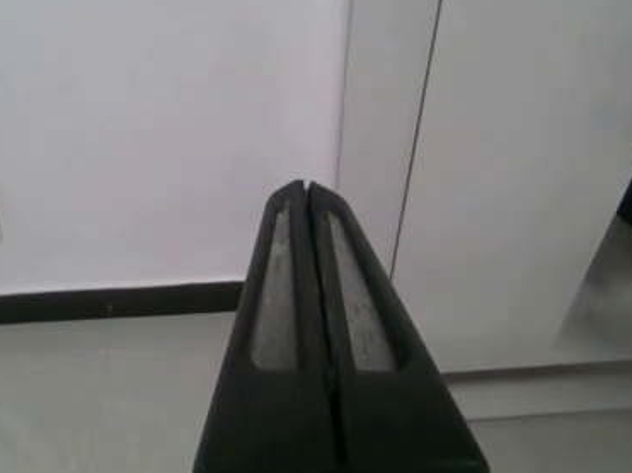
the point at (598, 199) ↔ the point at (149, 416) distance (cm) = 61.8
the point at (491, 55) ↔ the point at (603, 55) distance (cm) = 9.9
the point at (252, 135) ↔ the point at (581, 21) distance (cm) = 40.3
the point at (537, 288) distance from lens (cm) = 64.4
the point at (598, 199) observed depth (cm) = 57.2
